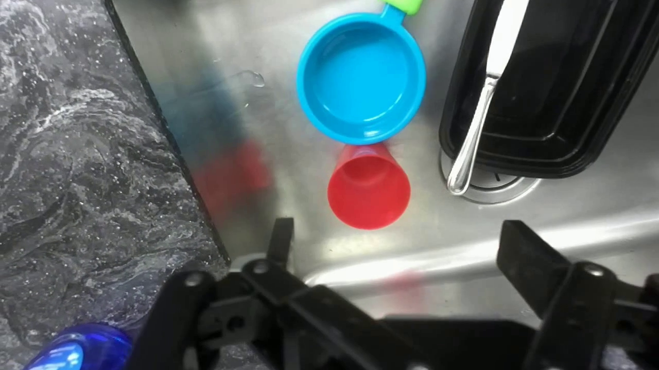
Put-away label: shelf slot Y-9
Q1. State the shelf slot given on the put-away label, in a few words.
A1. Shelf slot Y-9

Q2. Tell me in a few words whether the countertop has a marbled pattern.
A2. Yes, it does.

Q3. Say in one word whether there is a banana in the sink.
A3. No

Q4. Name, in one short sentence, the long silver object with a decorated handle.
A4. It is a table knife.

Q5. width of the red cup near (x=368, y=192)? (Unit: centimetres) Roughly is fine. Just the number.
A5. 8

